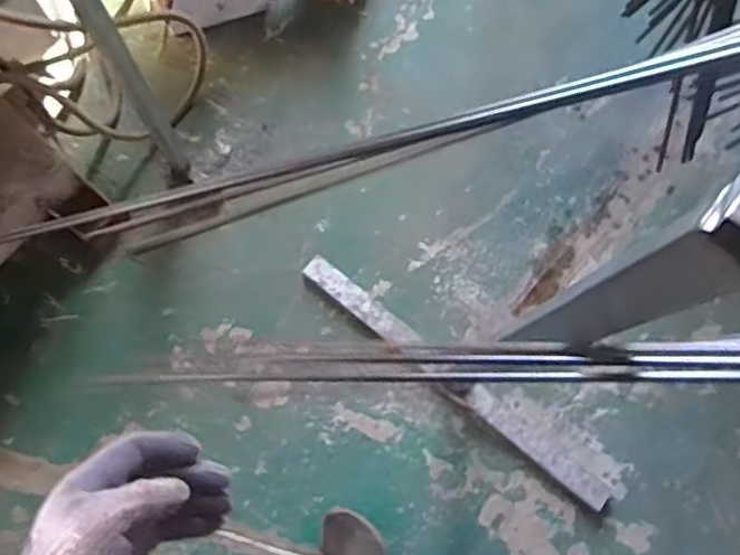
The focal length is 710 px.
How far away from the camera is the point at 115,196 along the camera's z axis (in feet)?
5.307

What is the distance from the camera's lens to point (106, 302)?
5.048 ft

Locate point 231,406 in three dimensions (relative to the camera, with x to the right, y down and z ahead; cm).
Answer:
(-29.0, 27.0, 148.6)

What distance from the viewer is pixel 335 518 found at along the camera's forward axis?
4.776 feet

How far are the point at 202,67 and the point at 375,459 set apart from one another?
3.198ft

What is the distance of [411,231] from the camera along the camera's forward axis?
1.613 m

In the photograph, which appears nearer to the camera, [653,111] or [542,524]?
[542,524]

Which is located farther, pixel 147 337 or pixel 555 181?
pixel 555 181

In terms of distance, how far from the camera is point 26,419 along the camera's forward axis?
4.842 feet

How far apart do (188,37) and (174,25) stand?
0.132 ft

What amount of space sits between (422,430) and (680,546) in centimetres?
56.6

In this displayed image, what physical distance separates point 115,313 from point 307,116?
2.028 feet

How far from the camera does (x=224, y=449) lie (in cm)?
145.8

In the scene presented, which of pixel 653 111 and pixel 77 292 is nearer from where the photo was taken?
pixel 77 292

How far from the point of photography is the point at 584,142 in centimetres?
171.6

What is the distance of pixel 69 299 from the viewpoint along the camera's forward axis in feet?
5.017

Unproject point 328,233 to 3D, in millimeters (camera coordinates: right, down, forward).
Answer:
(-93, -99, 1599)

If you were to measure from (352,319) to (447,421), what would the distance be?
0.296 meters

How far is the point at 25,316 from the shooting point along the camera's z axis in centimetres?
150.2

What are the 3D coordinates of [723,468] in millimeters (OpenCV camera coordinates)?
(714, 385, 1438)

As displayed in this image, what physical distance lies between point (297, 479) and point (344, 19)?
109.6cm
